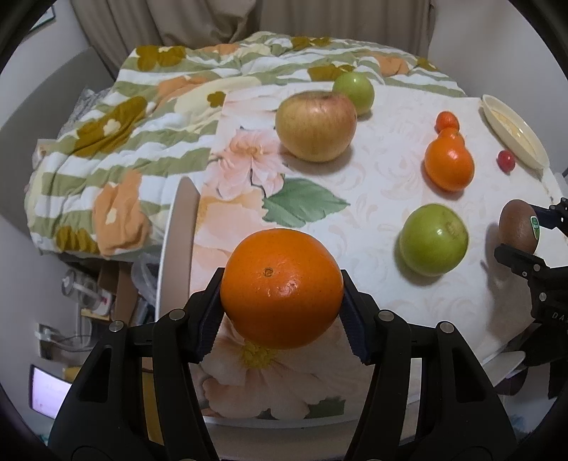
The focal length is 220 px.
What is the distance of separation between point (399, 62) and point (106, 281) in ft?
5.229

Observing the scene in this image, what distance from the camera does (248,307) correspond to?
79 mm

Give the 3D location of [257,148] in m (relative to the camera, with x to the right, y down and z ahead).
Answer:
(-0.026, -0.071, 0.215)

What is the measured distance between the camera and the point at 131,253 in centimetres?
47.1

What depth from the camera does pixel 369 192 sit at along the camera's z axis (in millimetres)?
181

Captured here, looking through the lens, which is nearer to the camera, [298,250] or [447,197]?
[298,250]

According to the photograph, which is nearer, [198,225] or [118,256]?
[198,225]

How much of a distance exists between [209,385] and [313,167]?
0.645 feet

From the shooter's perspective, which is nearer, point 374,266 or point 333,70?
point 374,266

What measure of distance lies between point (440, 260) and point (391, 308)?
5.0cm

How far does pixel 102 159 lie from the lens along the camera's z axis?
51.4 centimetres

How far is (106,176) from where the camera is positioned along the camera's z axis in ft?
1.584

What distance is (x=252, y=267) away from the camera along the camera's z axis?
85 mm

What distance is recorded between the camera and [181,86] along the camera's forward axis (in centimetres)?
62.1

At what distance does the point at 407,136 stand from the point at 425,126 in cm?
5.1

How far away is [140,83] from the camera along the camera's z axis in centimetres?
65.1

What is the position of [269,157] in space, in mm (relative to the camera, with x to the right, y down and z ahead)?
(-13, -58, 208)
